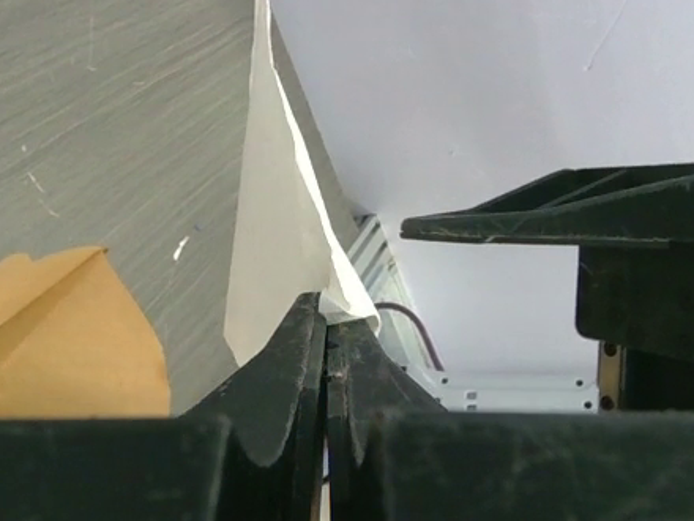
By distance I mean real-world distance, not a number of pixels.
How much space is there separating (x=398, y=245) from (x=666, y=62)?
15.69 inches

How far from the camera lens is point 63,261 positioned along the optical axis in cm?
24.3

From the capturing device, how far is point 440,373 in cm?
100.7

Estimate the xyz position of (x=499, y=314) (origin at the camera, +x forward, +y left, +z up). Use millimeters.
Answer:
(921, -203, -72)

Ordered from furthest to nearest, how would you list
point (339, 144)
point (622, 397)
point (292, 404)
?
point (339, 144) → point (622, 397) → point (292, 404)

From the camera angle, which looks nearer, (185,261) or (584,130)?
(185,261)

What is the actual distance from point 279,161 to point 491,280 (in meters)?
0.78

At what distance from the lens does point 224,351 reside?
637 millimetres

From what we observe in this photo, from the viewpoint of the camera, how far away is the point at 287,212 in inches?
5.58

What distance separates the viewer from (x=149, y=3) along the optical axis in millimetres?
591

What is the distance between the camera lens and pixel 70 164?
0.51 metres

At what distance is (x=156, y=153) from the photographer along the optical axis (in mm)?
584

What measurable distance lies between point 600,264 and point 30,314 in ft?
0.70

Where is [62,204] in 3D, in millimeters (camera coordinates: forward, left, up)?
(498, 211, 42)

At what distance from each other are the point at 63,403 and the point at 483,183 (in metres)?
0.62

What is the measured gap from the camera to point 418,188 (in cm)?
85.2

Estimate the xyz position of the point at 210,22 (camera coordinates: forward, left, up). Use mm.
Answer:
(660, 135, 235)

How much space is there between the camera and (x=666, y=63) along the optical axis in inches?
26.22

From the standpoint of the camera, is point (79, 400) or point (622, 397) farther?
point (79, 400)

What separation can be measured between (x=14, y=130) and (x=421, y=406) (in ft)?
1.53

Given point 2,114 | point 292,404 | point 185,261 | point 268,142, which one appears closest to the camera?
point 292,404

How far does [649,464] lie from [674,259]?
199 mm

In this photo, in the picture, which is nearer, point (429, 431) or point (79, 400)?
point (429, 431)
